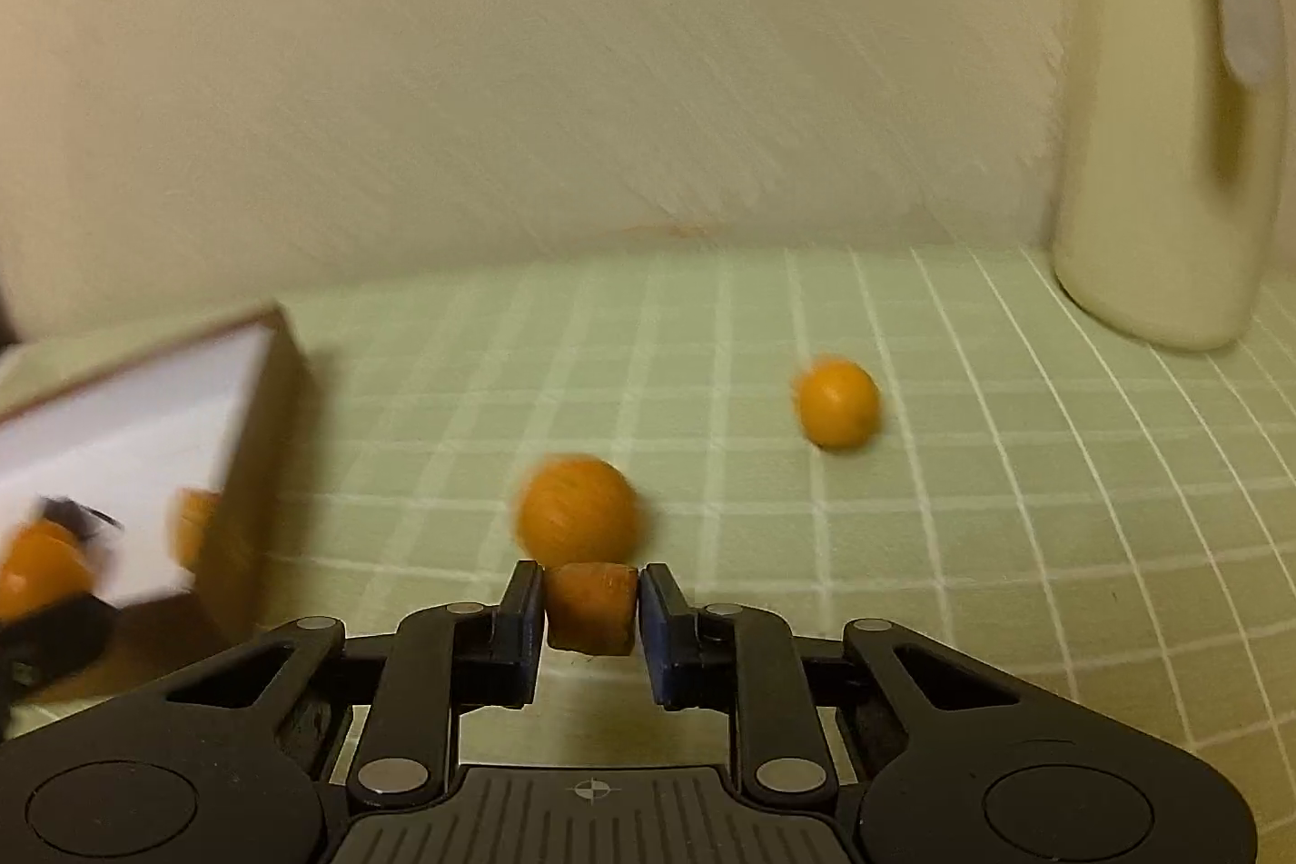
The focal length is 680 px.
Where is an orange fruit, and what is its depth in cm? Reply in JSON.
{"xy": [837, 401], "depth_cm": 22.9}
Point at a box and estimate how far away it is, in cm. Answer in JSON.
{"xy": [196, 413], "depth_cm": 34.8}
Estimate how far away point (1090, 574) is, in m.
0.173
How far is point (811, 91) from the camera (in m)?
0.346
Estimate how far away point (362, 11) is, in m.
0.357
